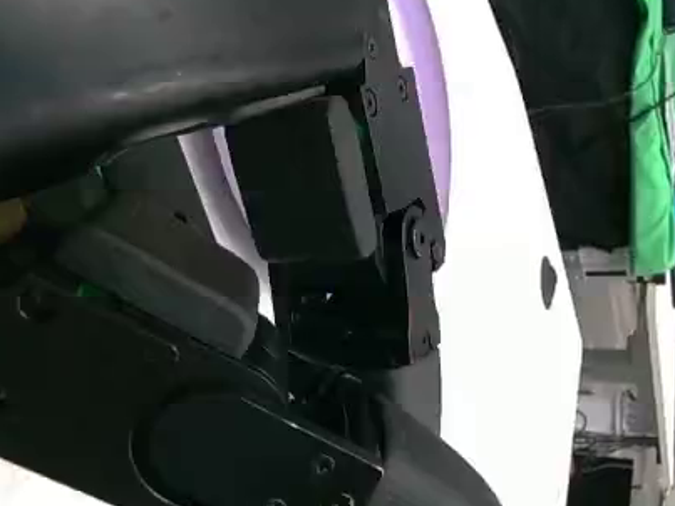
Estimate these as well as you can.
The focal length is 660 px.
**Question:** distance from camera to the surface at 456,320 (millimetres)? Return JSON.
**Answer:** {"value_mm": 416}

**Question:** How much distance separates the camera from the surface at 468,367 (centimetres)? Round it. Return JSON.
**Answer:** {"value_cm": 43}

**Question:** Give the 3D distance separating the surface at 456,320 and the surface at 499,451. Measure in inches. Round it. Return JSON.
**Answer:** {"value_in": 5}

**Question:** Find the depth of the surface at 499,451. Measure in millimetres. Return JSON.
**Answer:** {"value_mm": 487}

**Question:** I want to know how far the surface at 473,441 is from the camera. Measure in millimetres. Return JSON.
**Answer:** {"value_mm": 438}

